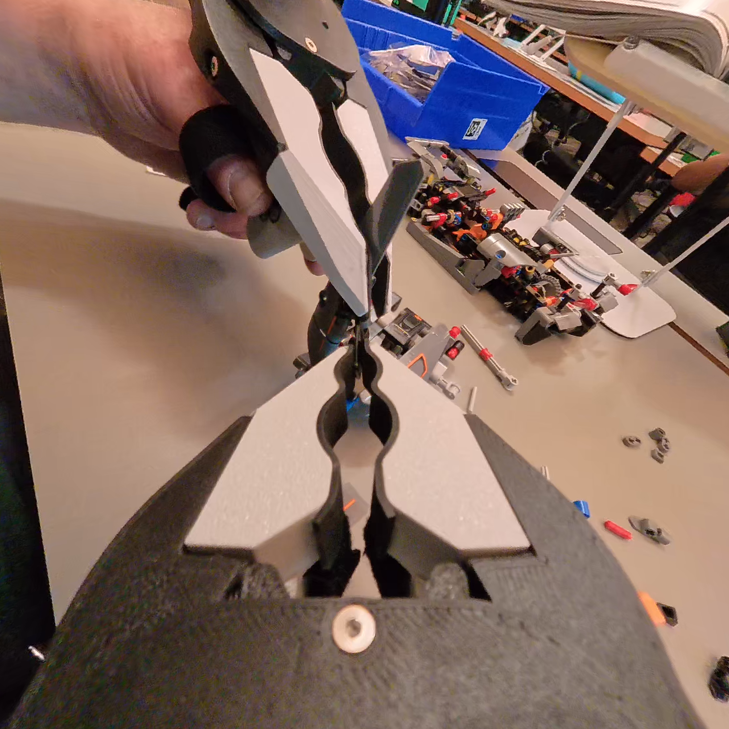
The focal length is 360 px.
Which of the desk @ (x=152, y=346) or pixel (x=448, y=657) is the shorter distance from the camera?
pixel (x=448, y=657)
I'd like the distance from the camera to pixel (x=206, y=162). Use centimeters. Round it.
15
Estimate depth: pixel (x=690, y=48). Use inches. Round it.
12
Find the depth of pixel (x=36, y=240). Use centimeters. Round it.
21
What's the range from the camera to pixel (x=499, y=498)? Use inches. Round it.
3
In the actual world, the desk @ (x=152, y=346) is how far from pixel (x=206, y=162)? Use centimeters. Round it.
10
